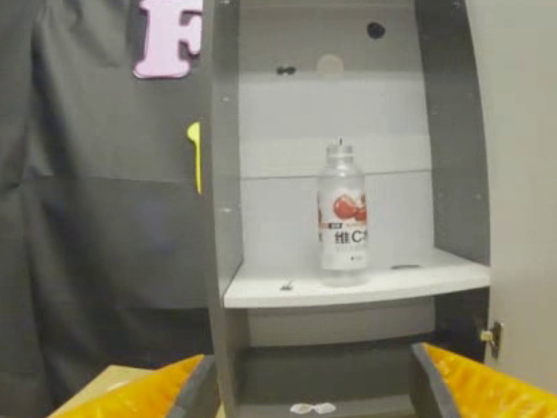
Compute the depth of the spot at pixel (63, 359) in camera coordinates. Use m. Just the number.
1.198
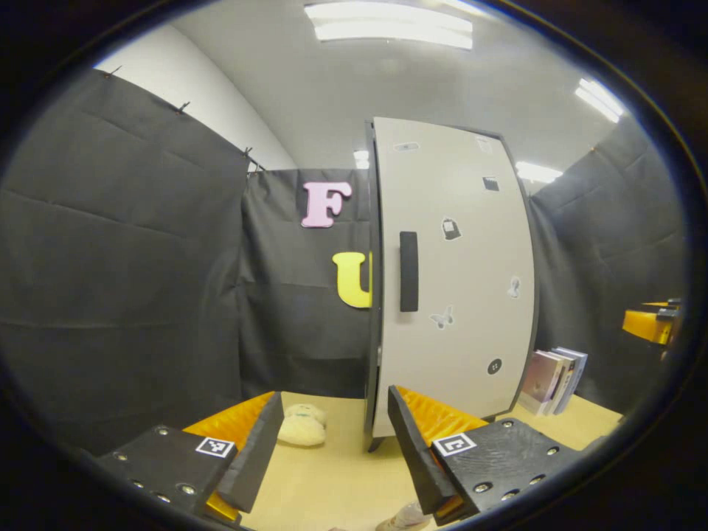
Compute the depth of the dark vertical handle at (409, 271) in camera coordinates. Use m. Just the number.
0.431
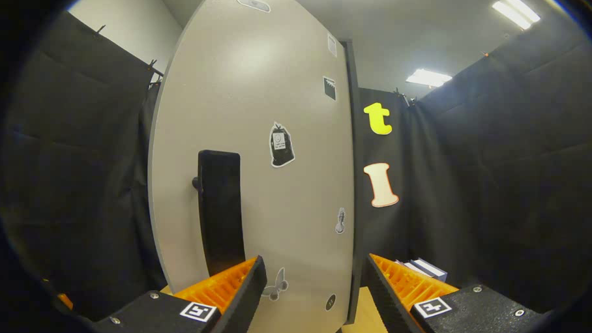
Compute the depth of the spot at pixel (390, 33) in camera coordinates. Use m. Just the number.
1.817
